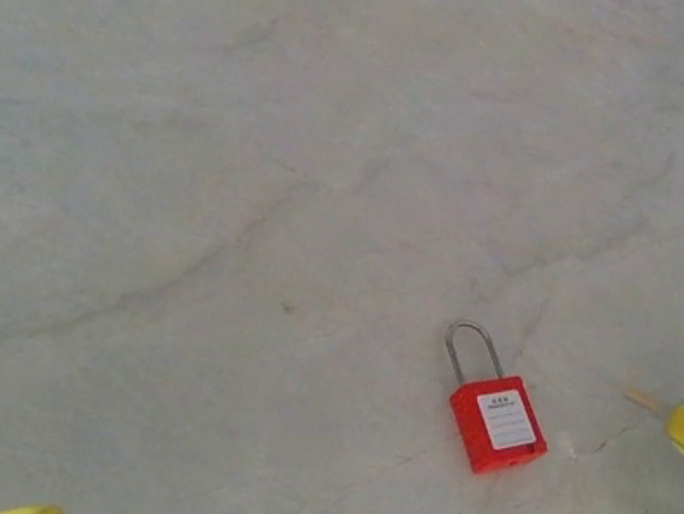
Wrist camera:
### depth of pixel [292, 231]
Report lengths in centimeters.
Maybe 41.0 centimeters.

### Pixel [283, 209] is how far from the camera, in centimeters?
41.7 centimeters, roughly.

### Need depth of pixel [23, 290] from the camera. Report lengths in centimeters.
Roughly 34.5 centimeters.

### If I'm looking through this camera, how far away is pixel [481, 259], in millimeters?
The camera is 441 millimeters from pixel [481, 259].

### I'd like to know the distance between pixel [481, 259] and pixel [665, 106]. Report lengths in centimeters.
Roughly 30.4 centimeters in a straight line.

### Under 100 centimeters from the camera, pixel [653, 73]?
yes

